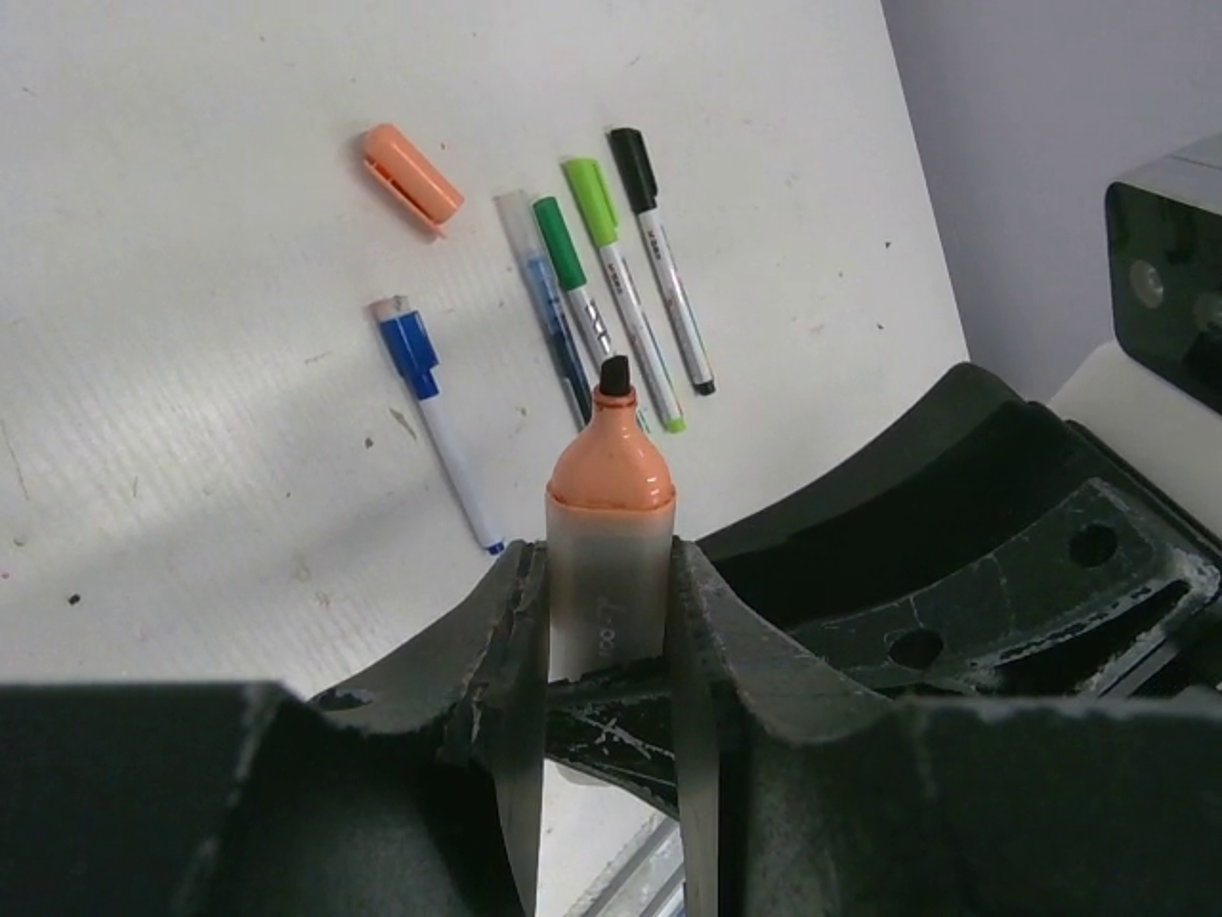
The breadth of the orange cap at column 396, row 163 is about 1.8 centimetres.
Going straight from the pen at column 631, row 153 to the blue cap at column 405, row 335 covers 15.9 centimetres.
